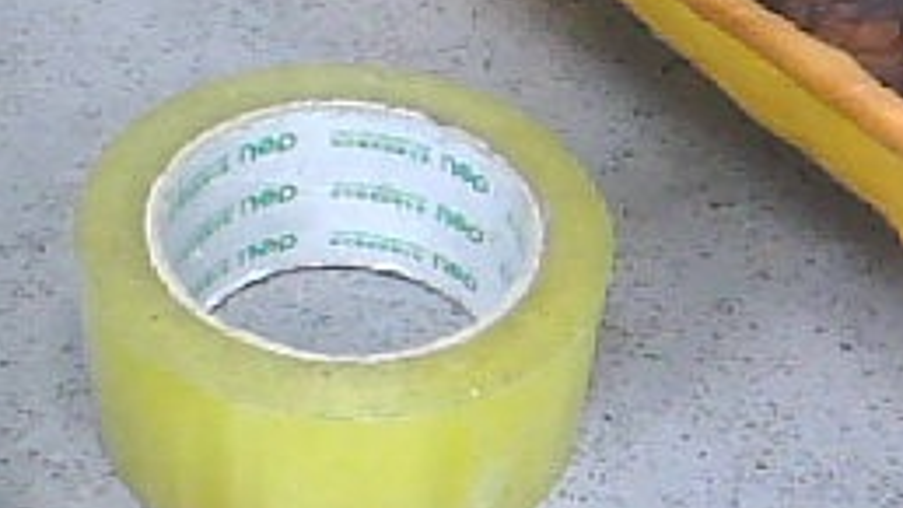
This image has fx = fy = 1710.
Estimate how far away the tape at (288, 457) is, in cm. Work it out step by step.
True span ≈ 10.1 cm
Edges: (85, 320), (600, 320)
Span in the image = 600 − 85 = 515 px
Depth = focal length × true span / span in the image = 1710 × 10.1 / 515 = 33.5 cm
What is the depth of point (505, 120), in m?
0.384
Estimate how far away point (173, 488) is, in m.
0.347
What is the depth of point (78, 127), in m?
0.441
